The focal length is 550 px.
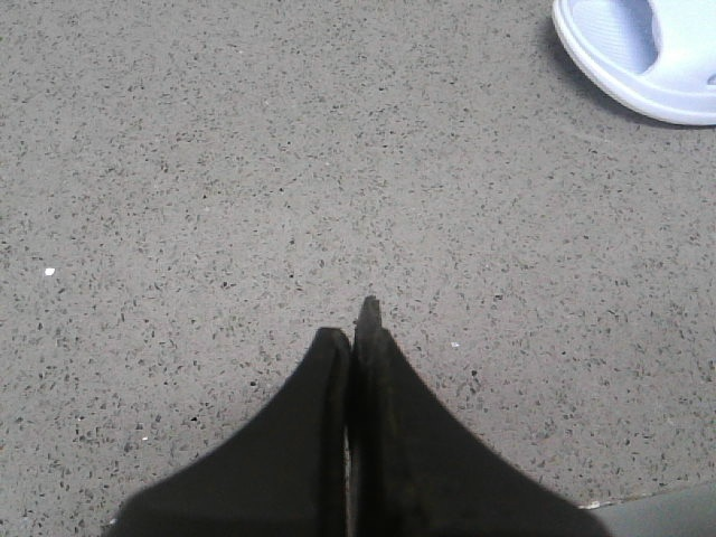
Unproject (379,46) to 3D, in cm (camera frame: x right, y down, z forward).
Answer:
(1.3, -12.7, 35.4)

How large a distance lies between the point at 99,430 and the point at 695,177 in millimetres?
333

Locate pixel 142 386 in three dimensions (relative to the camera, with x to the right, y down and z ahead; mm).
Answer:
(-98, 64, 249)

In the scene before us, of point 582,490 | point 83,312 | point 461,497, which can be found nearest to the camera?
point 461,497

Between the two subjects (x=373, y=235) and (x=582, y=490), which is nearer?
(x=582, y=490)

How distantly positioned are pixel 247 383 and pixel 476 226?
141 millimetres

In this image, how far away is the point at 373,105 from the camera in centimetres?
33.0

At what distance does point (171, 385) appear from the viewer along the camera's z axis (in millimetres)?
250

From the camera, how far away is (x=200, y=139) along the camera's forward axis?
0.314 metres

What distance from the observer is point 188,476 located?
64 mm

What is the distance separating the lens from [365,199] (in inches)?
11.78

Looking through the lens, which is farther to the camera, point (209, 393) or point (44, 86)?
point (44, 86)

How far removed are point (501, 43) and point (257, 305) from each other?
9.17 inches

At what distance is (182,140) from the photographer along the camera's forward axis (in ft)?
1.029

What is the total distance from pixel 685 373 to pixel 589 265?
6.5cm

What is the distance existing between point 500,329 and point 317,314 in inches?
3.53

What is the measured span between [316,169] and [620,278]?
17.0 cm

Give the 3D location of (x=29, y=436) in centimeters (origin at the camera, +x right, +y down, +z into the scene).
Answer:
(-14.2, 8.3, 23.8)

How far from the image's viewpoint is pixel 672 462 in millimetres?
241

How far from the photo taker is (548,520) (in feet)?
0.188

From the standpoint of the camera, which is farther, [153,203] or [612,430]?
[153,203]

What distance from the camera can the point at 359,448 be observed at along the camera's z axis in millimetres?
103

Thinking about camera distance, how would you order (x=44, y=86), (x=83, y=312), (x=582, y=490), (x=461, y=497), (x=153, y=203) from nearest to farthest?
(x=461, y=497)
(x=582, y=490)
(x=83, y=312)
(x=153, y=203)
(x=44, y=86)
